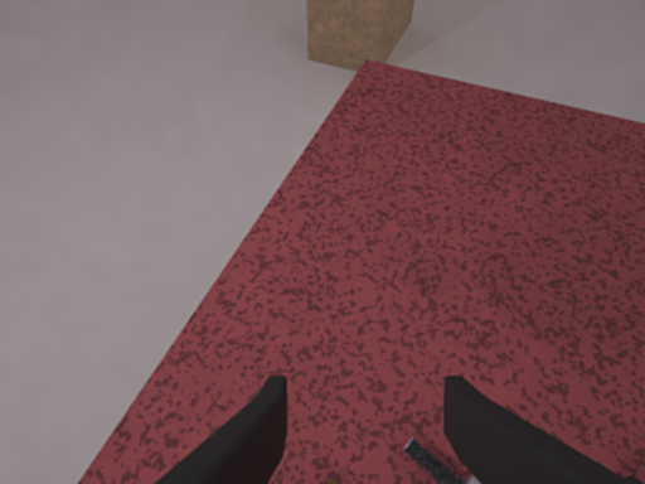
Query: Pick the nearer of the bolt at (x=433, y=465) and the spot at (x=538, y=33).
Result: bolt at (x=433, y=465)
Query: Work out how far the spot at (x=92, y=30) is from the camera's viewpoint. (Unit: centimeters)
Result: 239
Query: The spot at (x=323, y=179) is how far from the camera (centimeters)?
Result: 68
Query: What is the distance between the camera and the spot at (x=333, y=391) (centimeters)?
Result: 48
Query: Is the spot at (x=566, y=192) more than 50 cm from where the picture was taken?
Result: yep
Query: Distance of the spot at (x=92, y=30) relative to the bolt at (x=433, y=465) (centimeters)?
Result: 274
